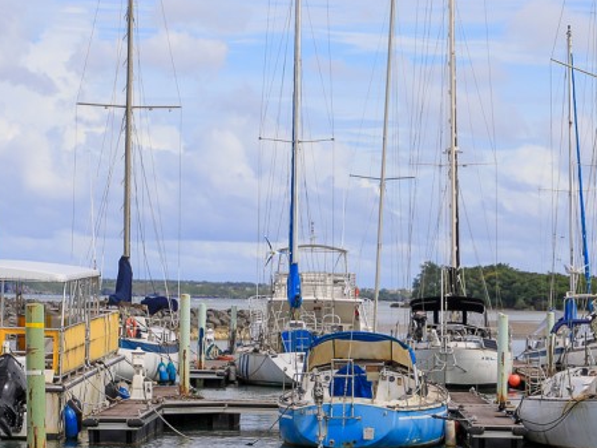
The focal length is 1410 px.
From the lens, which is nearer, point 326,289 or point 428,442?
point 428,442

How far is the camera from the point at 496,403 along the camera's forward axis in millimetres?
39912

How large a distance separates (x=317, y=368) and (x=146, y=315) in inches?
1062

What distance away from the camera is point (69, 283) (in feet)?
118

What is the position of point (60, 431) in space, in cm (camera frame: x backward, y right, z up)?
(-3365, -566, -495)

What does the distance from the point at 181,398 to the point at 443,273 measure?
1497cm

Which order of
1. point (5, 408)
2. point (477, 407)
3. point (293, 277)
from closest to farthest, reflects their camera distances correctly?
point (5, 408)
point (477, 407)
point (293, 277)

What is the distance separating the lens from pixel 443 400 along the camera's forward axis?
3522 centimetres

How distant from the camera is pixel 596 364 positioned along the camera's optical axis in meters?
34.6

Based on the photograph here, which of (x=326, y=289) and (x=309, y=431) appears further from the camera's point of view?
(x=326, y=289)

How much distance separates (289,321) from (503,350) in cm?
1429

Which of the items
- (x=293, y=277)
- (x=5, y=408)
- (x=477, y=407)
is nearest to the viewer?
(x=5, y=408)

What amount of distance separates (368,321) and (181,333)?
1193cm

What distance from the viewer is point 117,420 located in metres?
34.4

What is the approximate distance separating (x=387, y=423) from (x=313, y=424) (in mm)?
1746

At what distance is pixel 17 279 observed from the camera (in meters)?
33.2

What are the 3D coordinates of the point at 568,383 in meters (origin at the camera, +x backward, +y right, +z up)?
(-33.87, 6.57, -3.89)

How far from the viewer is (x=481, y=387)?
1990 inches

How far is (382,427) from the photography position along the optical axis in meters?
32.4

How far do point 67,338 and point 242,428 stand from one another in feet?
22.7

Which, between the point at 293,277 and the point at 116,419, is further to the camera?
the point at 293,277

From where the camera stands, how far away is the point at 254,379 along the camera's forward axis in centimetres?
5338

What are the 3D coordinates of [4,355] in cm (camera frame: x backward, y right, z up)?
(-3195, -661, -297)
